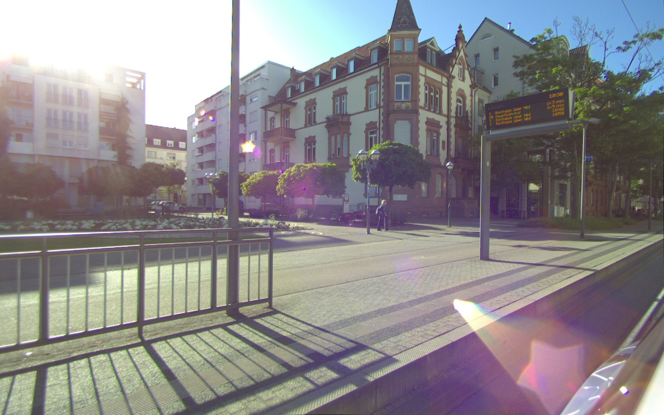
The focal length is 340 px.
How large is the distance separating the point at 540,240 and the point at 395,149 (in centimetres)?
1015

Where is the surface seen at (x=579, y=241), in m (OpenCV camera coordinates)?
(8.46, 1.23, 11.54)

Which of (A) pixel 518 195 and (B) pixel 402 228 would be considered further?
(A) pixel 518 195

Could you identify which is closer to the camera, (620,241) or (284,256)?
(284,256)

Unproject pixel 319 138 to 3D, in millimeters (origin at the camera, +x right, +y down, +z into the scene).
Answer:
(-918, -6857, 37324)

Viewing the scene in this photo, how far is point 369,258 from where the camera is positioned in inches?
319

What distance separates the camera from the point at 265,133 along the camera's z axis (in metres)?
41.9

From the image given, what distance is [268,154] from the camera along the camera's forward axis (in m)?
45.5

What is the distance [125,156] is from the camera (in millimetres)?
45098

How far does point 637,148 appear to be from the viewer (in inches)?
999

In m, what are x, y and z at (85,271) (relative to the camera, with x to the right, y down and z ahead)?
(-5.25, 1.43, 7.47)

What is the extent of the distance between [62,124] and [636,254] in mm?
56554

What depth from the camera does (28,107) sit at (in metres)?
40.5

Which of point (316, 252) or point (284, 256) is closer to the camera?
point (284, 256)

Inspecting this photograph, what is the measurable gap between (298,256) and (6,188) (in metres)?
26.7

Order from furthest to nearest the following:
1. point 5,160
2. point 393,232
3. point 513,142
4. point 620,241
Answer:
point 5,160 → point 513,142 → point 393,232 → point 620,241

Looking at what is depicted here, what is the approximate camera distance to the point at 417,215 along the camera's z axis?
29847 millimetres

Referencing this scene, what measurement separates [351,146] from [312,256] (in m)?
25.5

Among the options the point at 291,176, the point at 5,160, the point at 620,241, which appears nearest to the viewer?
the point at 620,241

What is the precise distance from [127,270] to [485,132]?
858 centimetres

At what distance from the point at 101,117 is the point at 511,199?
51520mm

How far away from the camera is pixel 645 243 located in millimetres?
10538

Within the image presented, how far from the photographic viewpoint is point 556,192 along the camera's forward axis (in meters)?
35.7
